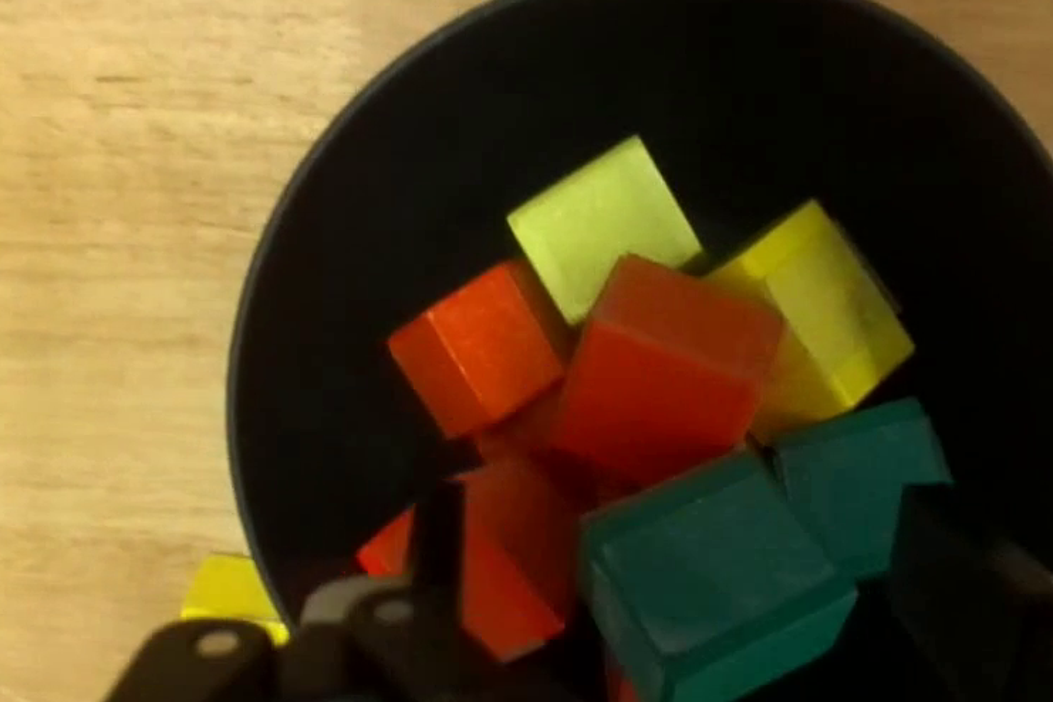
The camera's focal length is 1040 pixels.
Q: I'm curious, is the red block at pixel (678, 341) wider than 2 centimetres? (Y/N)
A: Y.
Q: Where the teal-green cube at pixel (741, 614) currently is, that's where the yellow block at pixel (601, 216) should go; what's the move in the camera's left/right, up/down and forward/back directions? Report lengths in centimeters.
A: right 1.9, then down 7.9, then back 4.9
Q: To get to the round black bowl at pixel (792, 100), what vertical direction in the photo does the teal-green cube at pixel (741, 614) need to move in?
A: up
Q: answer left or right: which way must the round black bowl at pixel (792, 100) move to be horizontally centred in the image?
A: left
